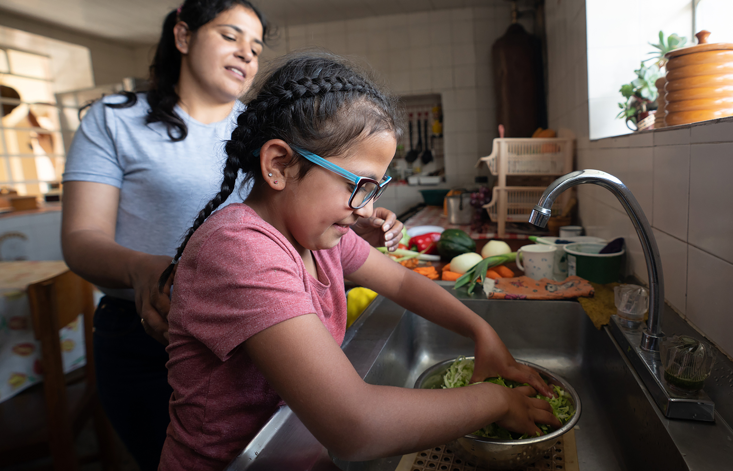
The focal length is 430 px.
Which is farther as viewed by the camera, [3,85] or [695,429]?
[3,85]

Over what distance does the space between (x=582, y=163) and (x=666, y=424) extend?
71.2 inches

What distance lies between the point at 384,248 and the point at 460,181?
10.9 ft

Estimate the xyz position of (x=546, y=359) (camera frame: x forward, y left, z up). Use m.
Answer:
(1.21, -0.50, -0.35)

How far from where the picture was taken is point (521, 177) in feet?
9.10

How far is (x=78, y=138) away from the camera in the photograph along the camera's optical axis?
1.10 metres

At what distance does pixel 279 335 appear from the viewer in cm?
52

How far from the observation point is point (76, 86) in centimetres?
530

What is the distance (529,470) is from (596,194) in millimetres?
1362

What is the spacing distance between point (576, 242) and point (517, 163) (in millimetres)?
1042

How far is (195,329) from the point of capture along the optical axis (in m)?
0.58

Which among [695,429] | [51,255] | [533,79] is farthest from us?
[51,255]

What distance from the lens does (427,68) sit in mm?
4664

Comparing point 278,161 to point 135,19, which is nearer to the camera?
point 278,161

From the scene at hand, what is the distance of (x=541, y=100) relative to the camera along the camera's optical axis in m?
3.87

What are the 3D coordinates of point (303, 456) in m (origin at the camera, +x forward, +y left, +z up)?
(0.62, 0.09, -0.32)

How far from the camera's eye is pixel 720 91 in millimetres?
1080

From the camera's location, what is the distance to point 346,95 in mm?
668

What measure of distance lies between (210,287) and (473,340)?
0.60 metres

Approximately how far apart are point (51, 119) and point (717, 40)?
6.35 meters

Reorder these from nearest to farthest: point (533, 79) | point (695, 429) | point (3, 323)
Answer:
1. point (695, 429)
2. point (3, 323)
3. point (533, 79)

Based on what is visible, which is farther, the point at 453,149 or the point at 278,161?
the point at 453,149

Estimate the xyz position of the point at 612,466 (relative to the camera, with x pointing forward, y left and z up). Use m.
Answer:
(0.80, -0.45, -0.43)
